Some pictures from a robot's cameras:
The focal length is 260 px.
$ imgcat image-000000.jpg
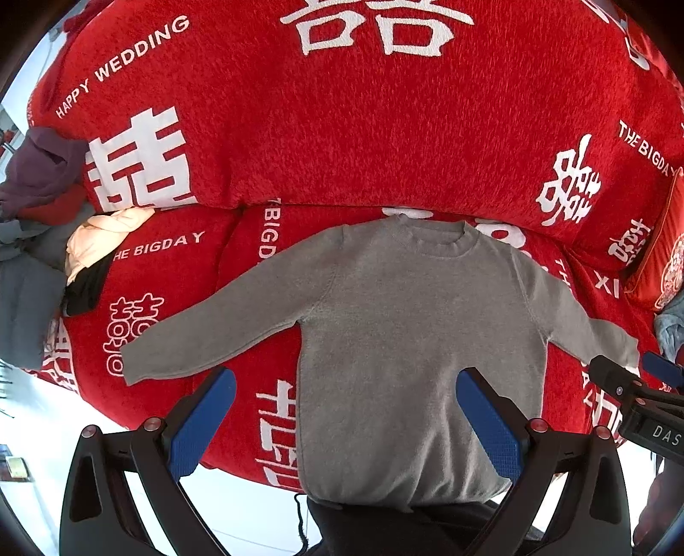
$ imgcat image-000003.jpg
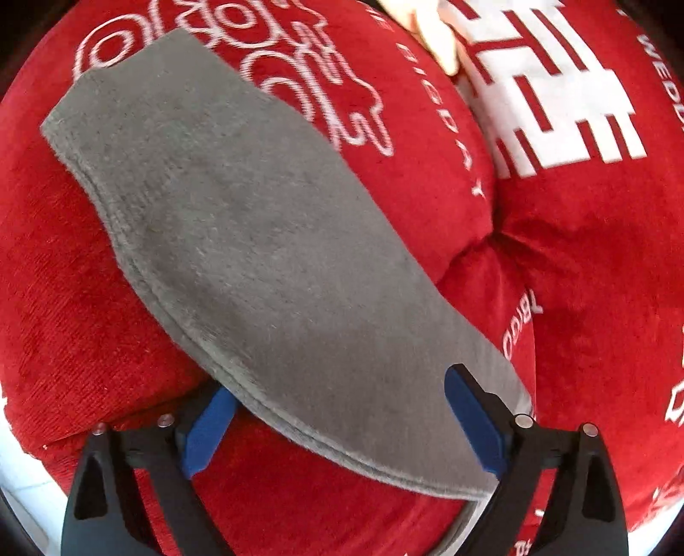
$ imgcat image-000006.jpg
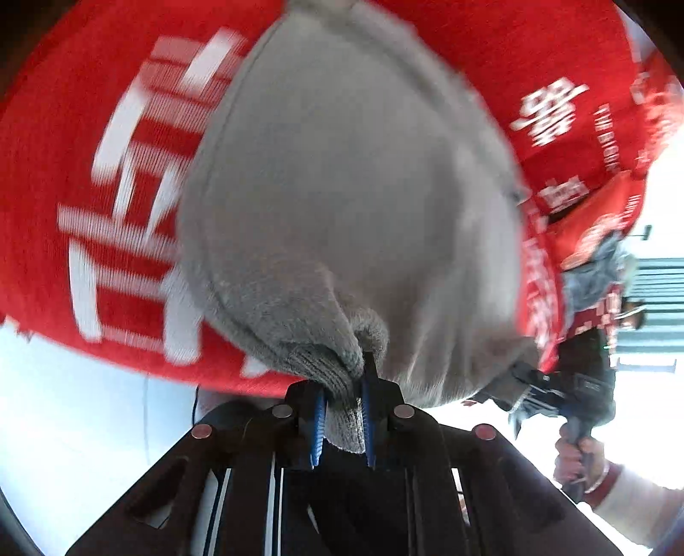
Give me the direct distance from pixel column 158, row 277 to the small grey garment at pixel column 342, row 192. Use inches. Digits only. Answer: 4.5
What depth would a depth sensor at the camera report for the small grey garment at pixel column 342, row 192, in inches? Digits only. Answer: 5.9
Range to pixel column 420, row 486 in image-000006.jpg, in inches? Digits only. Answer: 1.8
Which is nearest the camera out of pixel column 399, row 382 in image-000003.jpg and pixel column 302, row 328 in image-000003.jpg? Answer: pixel column 302, row 328 in image-000003.jpg
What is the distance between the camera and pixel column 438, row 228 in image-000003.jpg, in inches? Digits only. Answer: 7.9
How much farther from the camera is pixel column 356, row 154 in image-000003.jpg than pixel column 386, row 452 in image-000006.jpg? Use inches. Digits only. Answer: 3.1
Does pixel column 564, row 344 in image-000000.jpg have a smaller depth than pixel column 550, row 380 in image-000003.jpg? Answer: No
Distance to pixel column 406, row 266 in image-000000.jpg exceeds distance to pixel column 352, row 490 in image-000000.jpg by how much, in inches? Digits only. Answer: 4.3
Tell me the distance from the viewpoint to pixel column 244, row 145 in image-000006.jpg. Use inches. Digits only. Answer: 4.7
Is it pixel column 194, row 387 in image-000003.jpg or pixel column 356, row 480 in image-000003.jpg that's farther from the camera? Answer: pixel column 356, row 480 in image-000003.jpg
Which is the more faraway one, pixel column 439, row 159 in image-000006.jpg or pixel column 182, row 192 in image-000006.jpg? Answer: pixel column 439, row 159 in image-000006.jpg
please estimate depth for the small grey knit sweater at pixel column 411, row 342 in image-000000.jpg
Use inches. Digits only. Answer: 14.9
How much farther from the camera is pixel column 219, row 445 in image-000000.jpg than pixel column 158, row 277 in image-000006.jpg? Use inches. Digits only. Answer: 9.3
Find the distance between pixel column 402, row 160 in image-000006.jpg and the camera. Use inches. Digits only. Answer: 6.9
